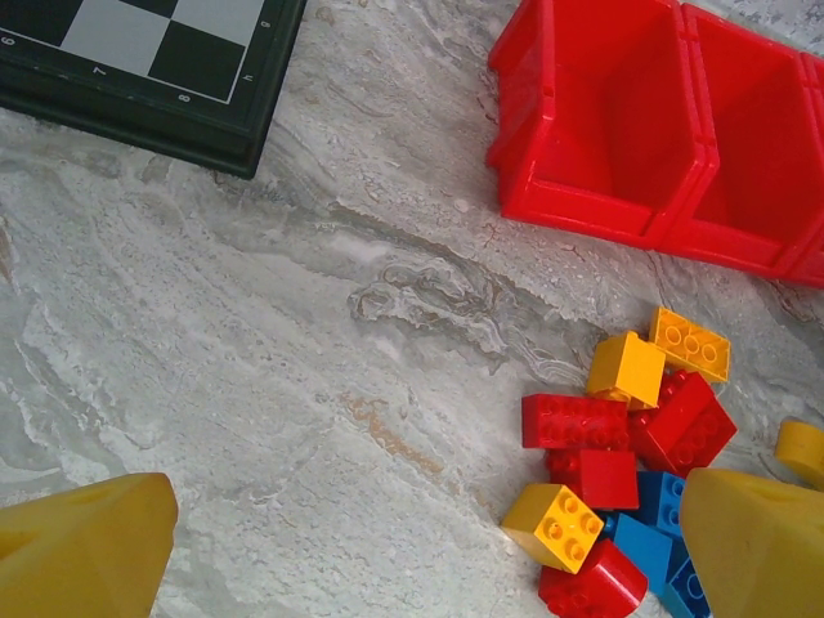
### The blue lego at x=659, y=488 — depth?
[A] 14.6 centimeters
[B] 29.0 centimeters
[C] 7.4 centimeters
B

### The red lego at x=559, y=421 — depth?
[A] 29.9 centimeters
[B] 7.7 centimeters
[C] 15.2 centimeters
A

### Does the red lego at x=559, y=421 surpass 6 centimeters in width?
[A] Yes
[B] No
B

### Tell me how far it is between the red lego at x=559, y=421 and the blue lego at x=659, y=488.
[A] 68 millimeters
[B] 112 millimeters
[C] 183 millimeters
A

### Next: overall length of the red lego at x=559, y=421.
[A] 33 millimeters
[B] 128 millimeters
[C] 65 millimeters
C

